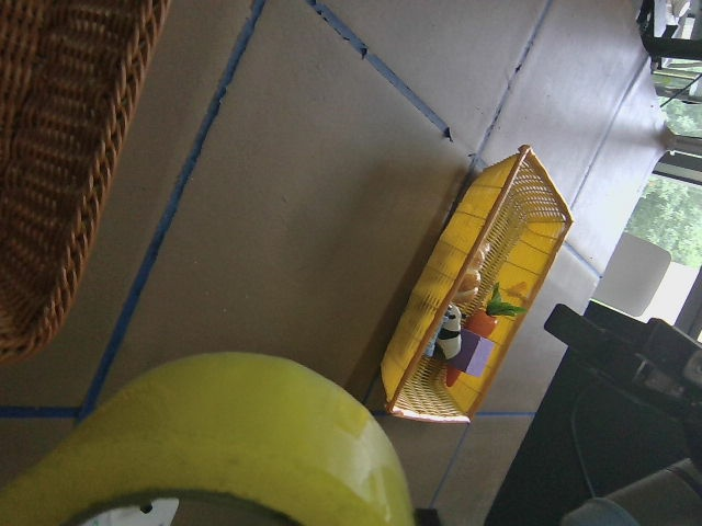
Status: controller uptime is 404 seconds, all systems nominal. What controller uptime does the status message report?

The reported controller uptime is 404 seconds.

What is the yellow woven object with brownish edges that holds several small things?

A basket.

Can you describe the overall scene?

A tiled surface with blue lines holds a yellow woven basket containing several small, colourful items, and part of a brown wicker basket shows at the left. A large, curved yellow object fills the lower left foreground. Dark equipment and bright windows with greenery outside are visible on the right.

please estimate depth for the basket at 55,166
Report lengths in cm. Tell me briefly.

The estimated depth of the basket at 55,166 from the camera is 30.9 cm.

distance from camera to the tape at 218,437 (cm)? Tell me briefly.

The tape at 218,437 has a depth from the camera of 10.6 cm.

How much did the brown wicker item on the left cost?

Can't tell from the photo.

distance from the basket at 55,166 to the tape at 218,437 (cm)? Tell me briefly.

The real-world distance between the basket at 55,166 and the tape at 218,437 is approximately 27.1 cm.

